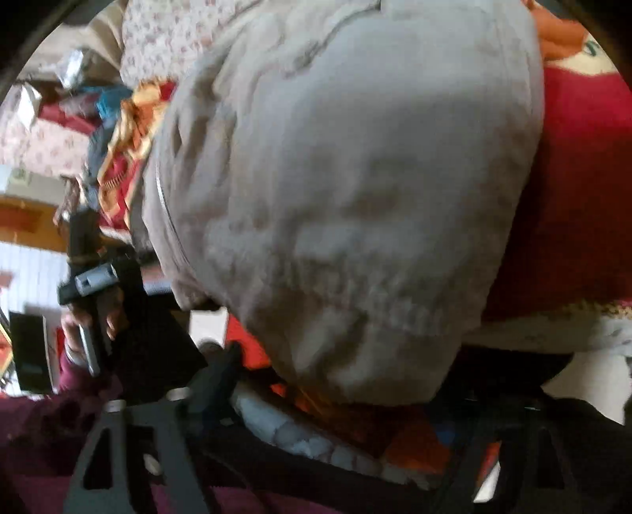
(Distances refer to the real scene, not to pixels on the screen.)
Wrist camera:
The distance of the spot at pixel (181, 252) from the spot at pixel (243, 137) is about 8.8 centimetres.
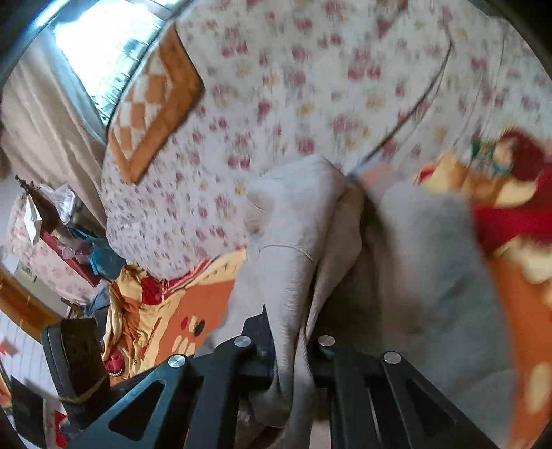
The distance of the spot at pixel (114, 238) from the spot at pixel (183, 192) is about 63.1 centimetres.
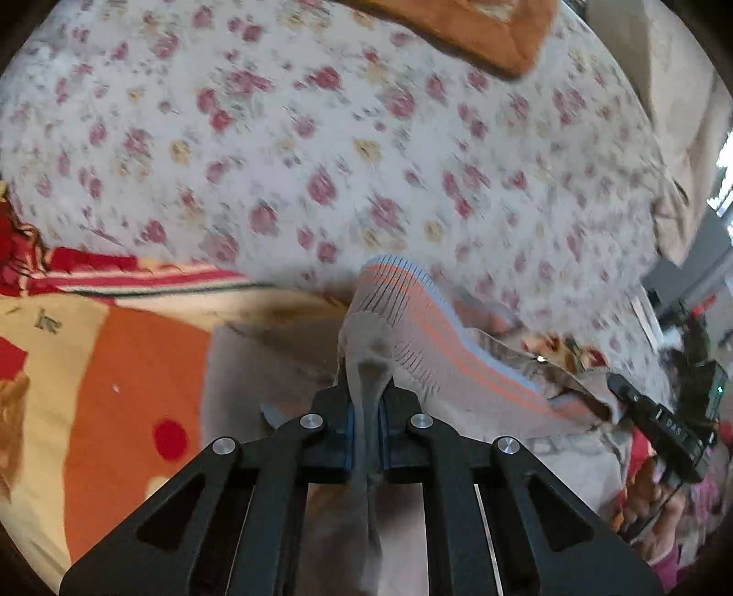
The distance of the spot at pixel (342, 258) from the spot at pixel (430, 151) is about 14.0 centimetres.
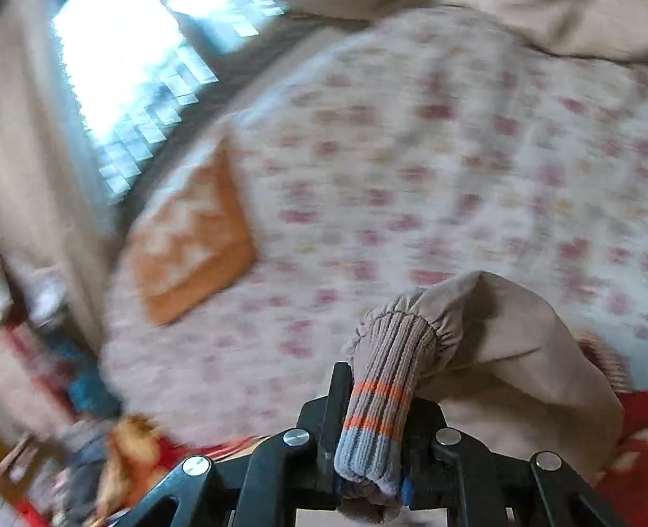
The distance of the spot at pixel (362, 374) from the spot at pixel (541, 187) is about 39.6 centimetres.
